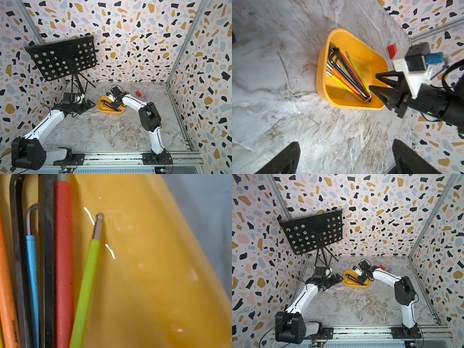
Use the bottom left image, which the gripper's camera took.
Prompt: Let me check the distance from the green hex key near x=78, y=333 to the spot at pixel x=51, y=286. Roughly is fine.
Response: Approximately 0.03 metres.

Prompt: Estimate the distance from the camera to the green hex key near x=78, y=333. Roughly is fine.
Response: Approximately 0.13 metres.

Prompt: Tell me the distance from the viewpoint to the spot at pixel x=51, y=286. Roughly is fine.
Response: Approximately 0.13 metres.

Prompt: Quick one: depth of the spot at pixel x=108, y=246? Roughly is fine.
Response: Approximately 0.16 metres.

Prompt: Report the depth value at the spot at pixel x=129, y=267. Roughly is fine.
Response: Approximately 0.17 metres.

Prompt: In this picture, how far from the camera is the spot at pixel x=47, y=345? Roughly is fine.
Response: Approximately 0.13 metres.

